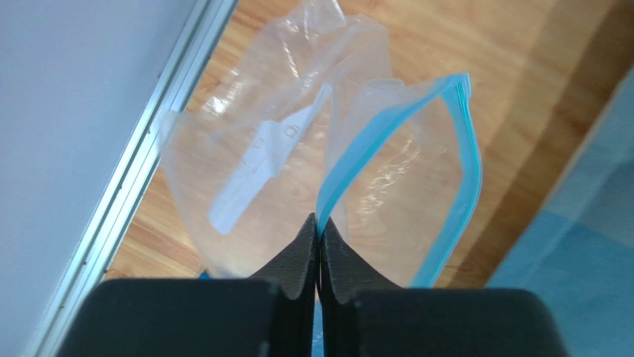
Measured sideways from the fingers, the position of the bag @ [261, 164] is 6.2cm to the left.
Depth-wise, along the approach, the bag @ [261, 164] lies in front of the fingers by 14.4cm.
